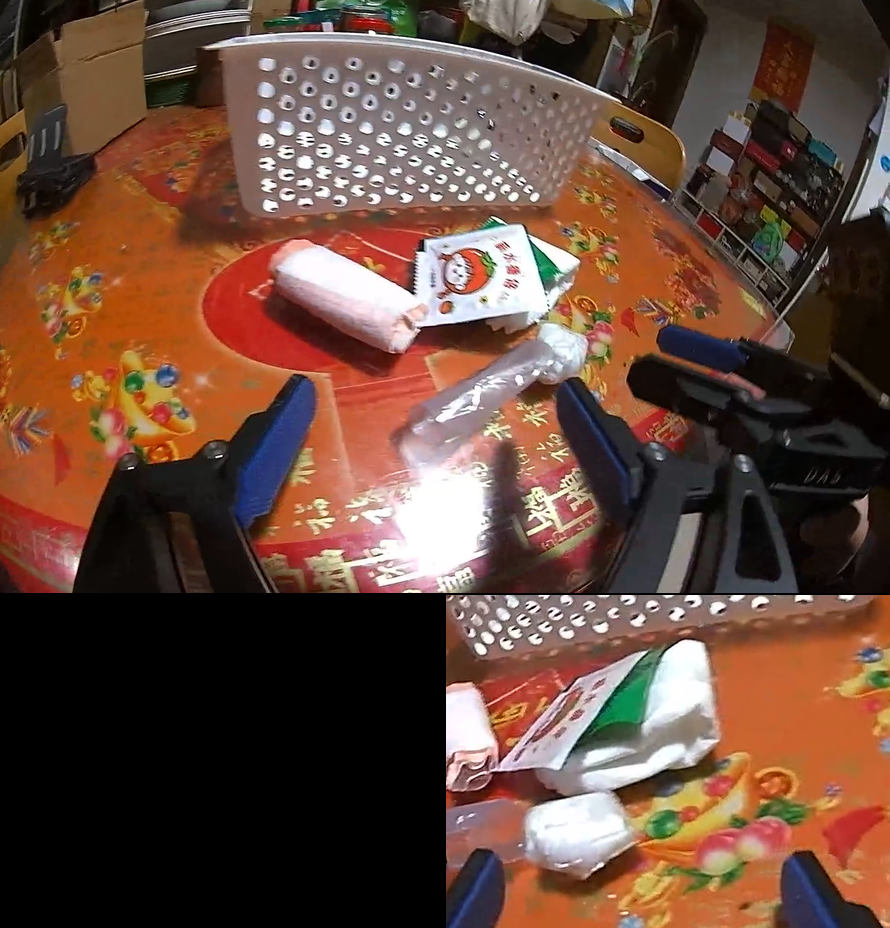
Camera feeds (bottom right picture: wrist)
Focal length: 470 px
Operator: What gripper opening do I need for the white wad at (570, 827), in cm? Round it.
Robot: Approx. 4 cm
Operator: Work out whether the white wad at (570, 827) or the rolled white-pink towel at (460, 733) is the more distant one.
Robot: The rolled white-pink towel
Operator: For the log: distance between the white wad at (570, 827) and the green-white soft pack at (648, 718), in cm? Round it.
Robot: Approx. 5 cm
